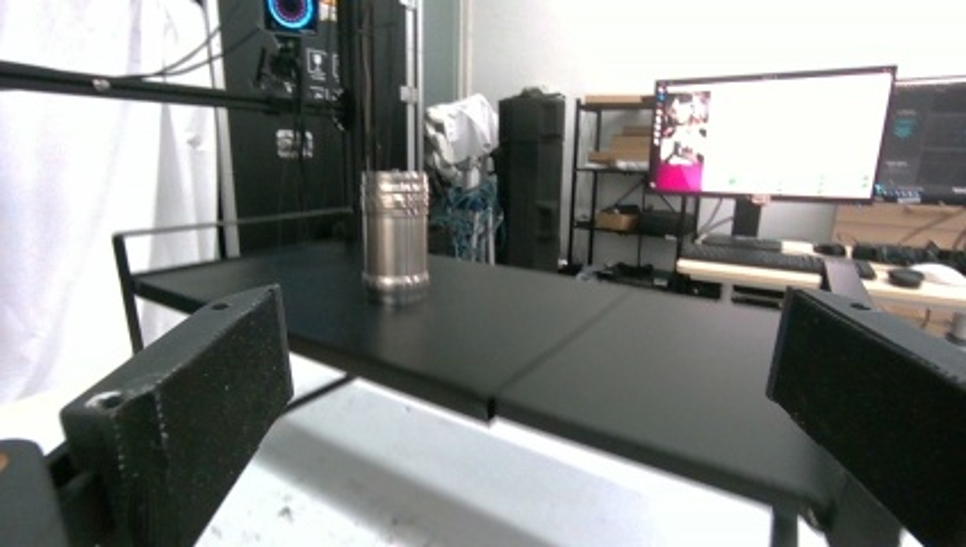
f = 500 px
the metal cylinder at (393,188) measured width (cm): 4
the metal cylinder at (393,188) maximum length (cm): 8
